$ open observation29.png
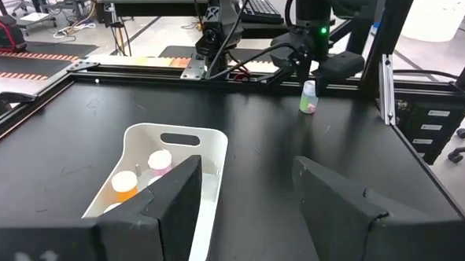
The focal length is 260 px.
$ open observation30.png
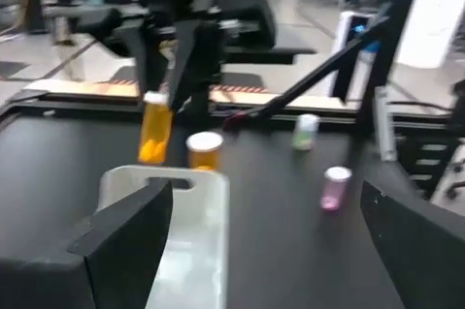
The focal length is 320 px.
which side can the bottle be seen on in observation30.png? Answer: Left
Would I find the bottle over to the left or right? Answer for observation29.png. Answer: Right
